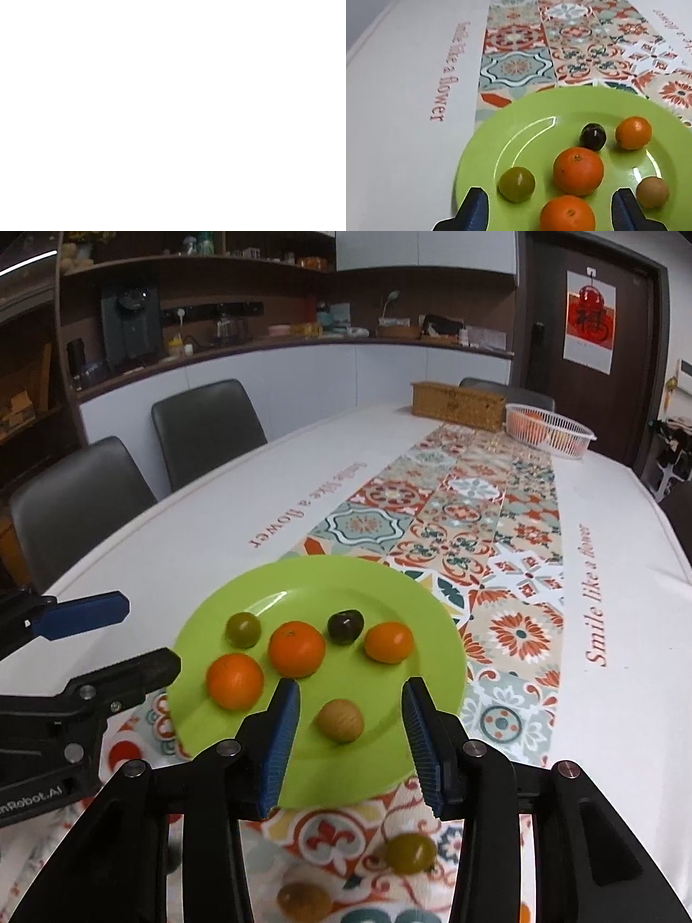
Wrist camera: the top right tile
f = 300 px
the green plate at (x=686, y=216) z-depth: 207 mm.
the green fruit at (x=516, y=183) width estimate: 28 mm.
